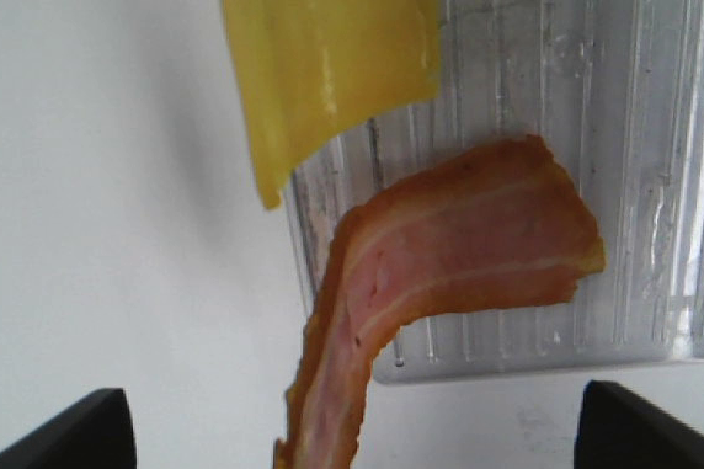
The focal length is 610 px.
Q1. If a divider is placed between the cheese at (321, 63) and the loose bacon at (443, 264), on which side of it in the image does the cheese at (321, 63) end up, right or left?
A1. Left.

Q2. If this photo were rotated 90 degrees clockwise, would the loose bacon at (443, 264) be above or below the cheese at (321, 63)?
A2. Below.

